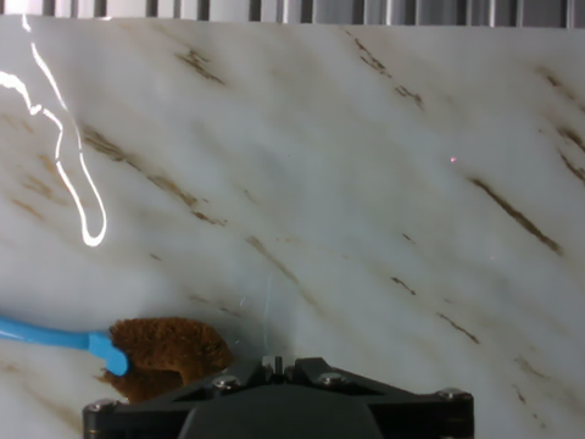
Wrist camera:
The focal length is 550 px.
The brush near (128, 348) is how far from the camera? Give it in millimeters. No need to be exact.

387mm

depth from camera for the table near (382, 183)
Give it in millimeters. No need to be exact.

421mm

Please report the distance between the lens and the point at (60, 340). Give it in millimeters. No need to be exact.

408mm

depth of the point at (557, 111)
Give it in millimeters. No need to be exact.

423mm

Based on this photo, what's the distance between the table near (382, 183) and the point at (557, 111)? Give it in millimeters. No need to be exact.

145mm

how far away is the point at (151, 50) from the camera in this shot
Give it in millimeters. No need to be exact.

421mm

Report the depth value at the point at (527, 277). Give it in millimeters. No need to be exact.

422mm

